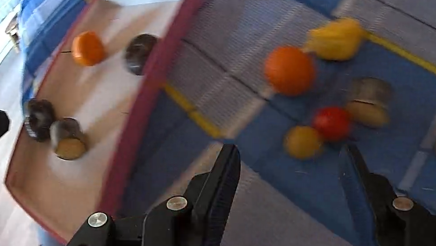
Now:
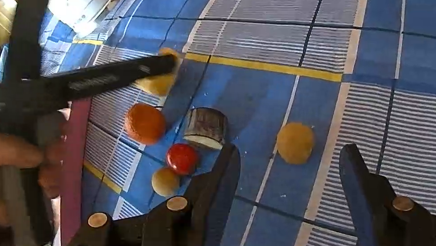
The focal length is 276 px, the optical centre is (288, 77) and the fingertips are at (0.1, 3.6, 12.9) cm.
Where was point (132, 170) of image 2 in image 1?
[240, 116]
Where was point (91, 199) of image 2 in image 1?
[162, 131]
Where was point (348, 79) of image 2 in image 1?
out of view
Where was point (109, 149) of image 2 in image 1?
[211, 81]
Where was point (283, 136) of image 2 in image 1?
out of view
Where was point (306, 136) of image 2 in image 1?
out of view
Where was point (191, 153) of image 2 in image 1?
[344, 121]
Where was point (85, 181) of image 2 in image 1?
[160, 106]
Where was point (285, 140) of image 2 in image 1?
out of view
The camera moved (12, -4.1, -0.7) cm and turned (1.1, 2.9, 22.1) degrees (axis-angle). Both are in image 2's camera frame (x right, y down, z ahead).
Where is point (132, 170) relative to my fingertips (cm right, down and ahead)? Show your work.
Same point in image 1: (240, 116)
Lens distortion: too large to triangulate
Depth by eye ≈ 22.6 cm
Right of the camera ≈ -15.2 cm
Down from the camera ≈ 9.1 cm
From the fingertips = (right, down, depth) - fingertips = (-15.2, 9.1, 22.6) - (0.1, 3.6, 12.9) = (-15.3, 5.5, 9.7) cm
Is that point where the fingertips would close? no
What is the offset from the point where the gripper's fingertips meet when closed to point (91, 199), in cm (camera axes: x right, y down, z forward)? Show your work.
Same point in image 1: (162, 131)
Lens distortion: too large to triangulate
Depth by eye ≈ 22.0 cm
Right of the camera ≈ -21.5 cm
Down from the camera ≈ 13.3 cm
From the fingertips = (right, down, depth) - fingertips = (-21.5, 13.3, 22.0) - (0.1, 3.6, 12.9) = (-21.6, 9.7, 9.1) cm
Is that point where the fingertips would close? no
